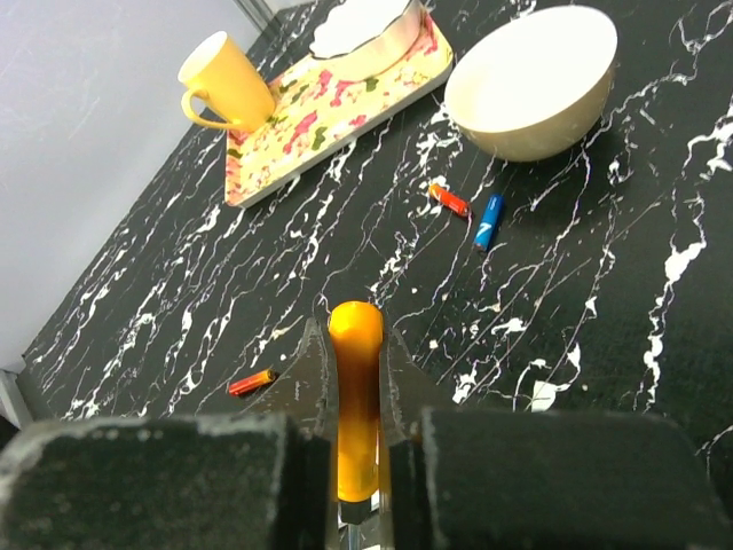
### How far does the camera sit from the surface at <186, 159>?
approximately 68.2 cm

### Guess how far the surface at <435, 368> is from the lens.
approximately 30.0 cm

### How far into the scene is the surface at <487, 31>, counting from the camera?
approximately 45.0 cm

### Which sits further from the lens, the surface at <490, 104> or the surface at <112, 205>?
the surface at <112, 205>

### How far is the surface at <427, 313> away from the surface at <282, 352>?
approximately 13.5 cm

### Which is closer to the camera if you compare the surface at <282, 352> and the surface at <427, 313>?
the surface at <427, 313>

